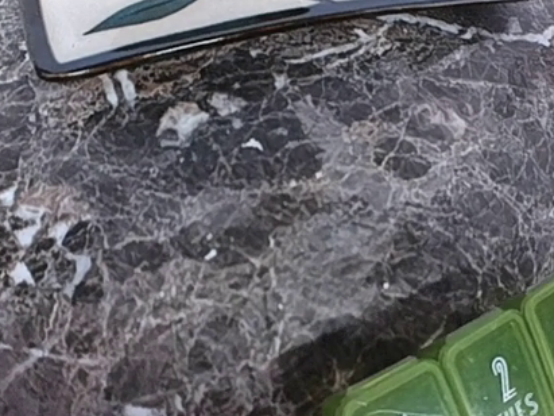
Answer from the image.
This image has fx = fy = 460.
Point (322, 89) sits 5.8in from the camera.
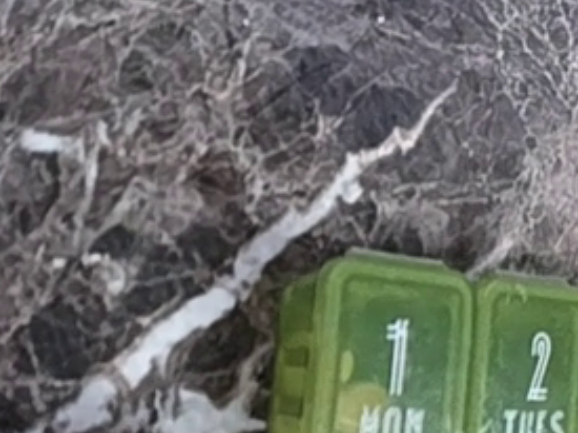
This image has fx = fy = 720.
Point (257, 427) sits 4.9in from the camera.
